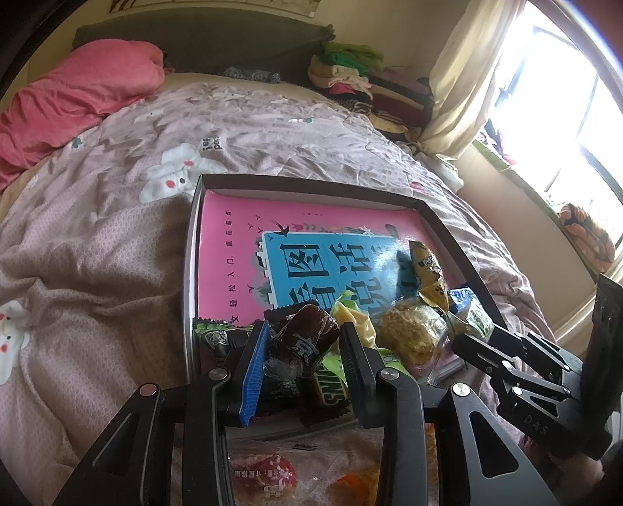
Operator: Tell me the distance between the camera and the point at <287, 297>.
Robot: approximately 185 millimetres
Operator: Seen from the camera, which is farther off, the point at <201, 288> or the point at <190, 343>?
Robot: the point at <201, 288>
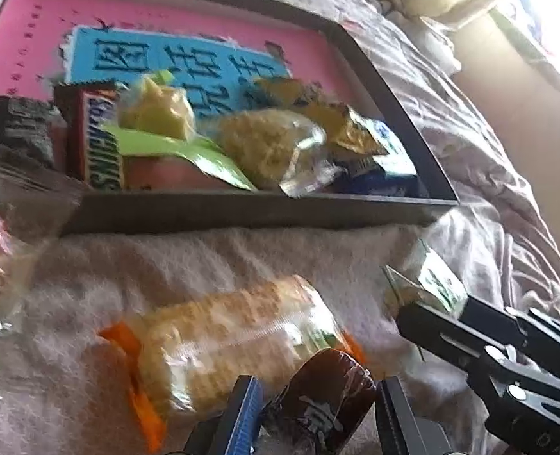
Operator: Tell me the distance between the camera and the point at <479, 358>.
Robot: approximately 144 millimetres
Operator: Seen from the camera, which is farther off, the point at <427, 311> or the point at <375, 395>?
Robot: the point at <427, 311>
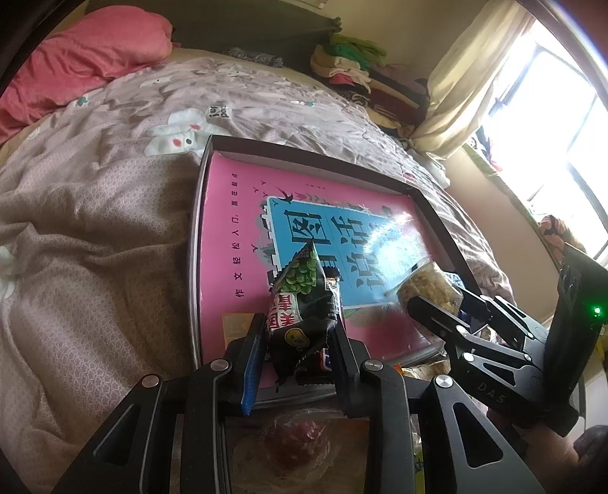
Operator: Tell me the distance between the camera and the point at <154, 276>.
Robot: approximately 122 millimetres
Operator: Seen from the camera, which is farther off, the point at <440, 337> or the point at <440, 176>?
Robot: the point at <440, 176>
